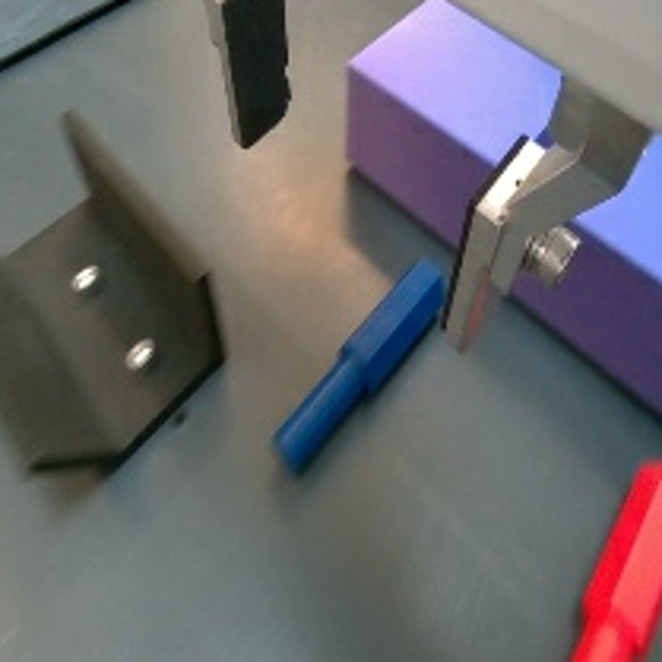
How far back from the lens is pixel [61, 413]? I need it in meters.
Approx. 0.203 m

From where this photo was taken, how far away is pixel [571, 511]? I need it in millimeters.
Approx. 207 mm

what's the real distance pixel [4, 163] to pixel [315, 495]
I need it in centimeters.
Approx. 25.6 cm

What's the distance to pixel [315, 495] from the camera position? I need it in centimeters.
Approx. 21.0 cm

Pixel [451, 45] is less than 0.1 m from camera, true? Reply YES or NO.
NO

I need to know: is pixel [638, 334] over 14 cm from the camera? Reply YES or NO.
YES

